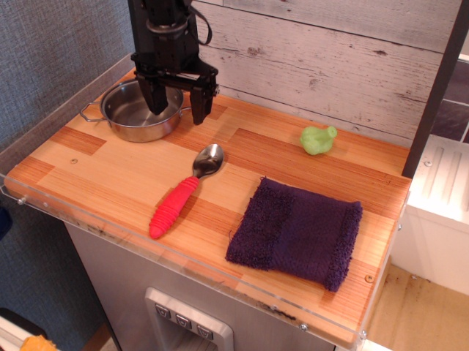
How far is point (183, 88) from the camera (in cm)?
48.0
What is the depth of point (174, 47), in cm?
44.0
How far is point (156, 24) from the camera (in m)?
0.429
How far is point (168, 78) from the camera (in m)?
0.482
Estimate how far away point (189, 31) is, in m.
0.455
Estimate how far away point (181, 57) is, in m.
0.454
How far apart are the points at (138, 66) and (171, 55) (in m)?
0.059
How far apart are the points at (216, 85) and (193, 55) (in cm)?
4.3
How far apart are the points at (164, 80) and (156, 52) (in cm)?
3.8
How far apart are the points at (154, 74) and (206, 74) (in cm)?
6.9
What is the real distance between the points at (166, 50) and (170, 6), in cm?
4.7
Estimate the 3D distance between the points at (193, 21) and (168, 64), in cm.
5.1
